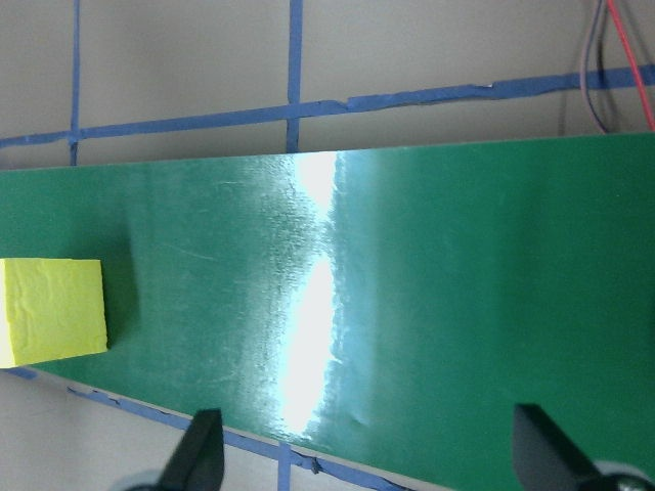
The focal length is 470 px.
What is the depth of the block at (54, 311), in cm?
29.3
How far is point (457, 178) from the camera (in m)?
0.208
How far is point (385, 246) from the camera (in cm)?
22.5
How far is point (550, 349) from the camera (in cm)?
19.3
